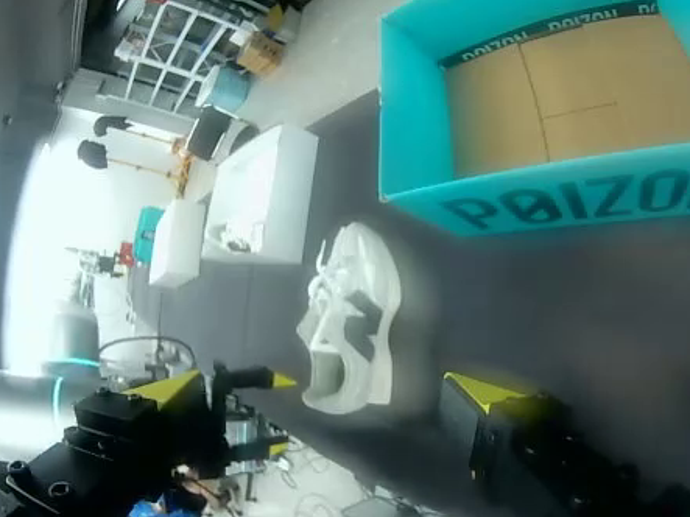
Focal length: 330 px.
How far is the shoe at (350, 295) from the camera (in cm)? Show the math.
Actual size ≈ 27.7 cm
Edge pixels: (339, 412), (358, 223)
Size in the image = √((358 - 339)² + (412 - 223)²) = 190 px
Depth = focal length · actual size / size in the image = 330 · 27.7 / 190 = 48.1 cm
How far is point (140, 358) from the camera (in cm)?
380.5
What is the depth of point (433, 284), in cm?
43.0
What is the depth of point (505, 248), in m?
0.356
